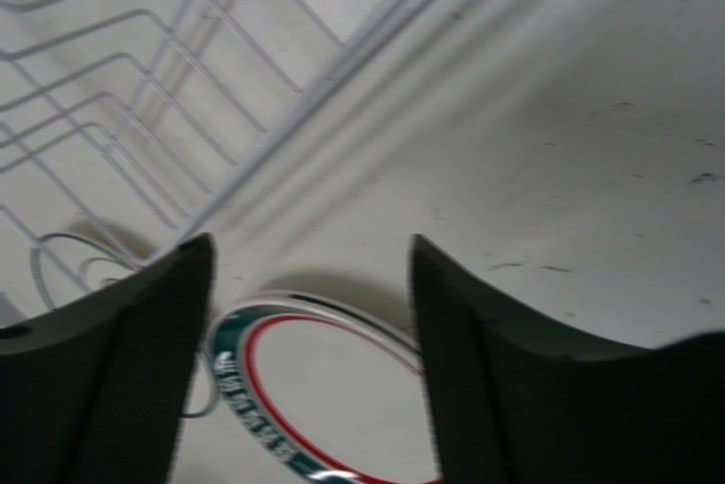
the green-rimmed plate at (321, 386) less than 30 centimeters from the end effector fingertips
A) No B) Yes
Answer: B
